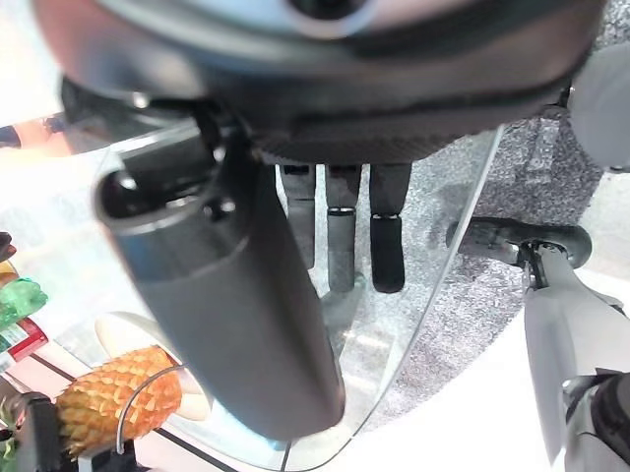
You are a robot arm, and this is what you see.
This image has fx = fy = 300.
(1) Determine whether the point at (614, 409) or the point at (291, 125) is closer to the camera.
Solution: The point at (291, 125).
(2) hey which is further back, the point at (504, 334) or the point at (314, 319)
Solution: The point at (504, 334).
(3) How far into the scene is the point at (260, 207), counting from the camera, in centimetres? Roughly is fine.
Solution: 5 cm.
